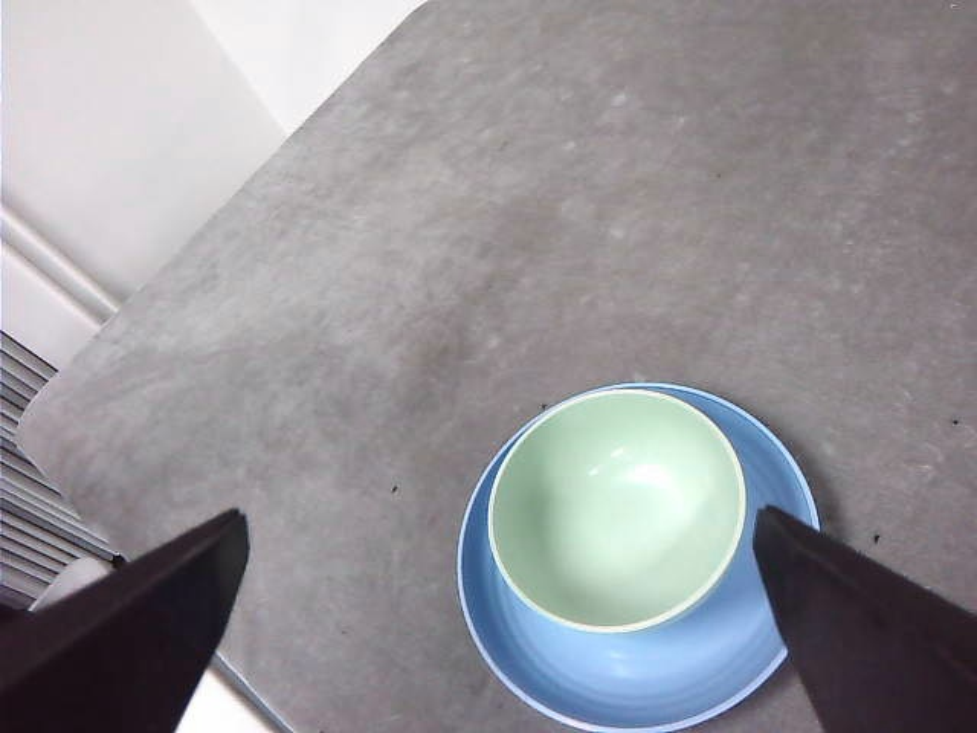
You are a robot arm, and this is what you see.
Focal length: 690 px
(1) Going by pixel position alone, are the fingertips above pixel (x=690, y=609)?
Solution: Yes.
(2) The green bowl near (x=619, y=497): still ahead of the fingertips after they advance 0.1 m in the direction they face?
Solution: yes
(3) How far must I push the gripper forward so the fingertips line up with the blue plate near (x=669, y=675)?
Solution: The remaining forward travel before the fingers are even with the blue plate is 0.164 m.
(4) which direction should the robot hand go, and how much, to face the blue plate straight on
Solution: The end effector points straight at the blue plate after shifting 0.084 m right and 0.200 m down.
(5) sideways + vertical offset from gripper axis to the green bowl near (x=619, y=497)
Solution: To line the gripper up with the green bowl near (x=619, y=497) in its own frame, it should move 0.071 m right and 0.152 m down.
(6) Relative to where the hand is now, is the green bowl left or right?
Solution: To reach the green bowl, the hand has to go right.
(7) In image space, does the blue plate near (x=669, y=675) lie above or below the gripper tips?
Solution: The blue plate near (x=669, y=675) appears below the gripper tips in the picture.
